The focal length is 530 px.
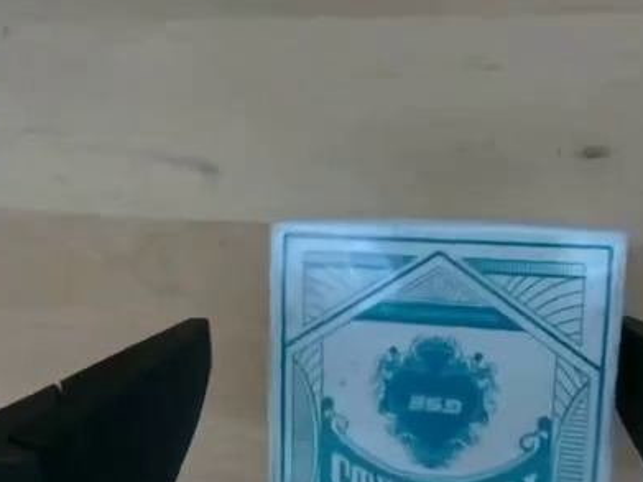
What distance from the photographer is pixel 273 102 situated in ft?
0.409

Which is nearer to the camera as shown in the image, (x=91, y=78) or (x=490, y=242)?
(x=490, y=242)

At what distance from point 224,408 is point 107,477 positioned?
2.51 inches

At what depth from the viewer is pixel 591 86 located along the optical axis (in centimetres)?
10.7

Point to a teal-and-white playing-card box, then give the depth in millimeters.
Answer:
(446, 384), 93 millimeters

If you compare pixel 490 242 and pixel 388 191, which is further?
pixel 388 191

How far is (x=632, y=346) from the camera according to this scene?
91mm

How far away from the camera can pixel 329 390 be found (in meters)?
0.097

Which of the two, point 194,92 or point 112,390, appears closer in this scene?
point 112,390

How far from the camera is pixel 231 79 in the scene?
4.99 inches

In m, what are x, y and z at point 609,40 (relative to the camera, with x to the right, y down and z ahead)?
(0.059, -0.041, 0.106)

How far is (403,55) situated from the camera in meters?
0.116

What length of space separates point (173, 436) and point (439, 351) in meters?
0.048

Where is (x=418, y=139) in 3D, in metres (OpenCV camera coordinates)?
(0.022, -0.023, 0.117)

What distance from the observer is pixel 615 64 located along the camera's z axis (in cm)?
10.6

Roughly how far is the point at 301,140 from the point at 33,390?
0.331ft

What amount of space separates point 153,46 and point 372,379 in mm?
94

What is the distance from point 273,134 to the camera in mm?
125
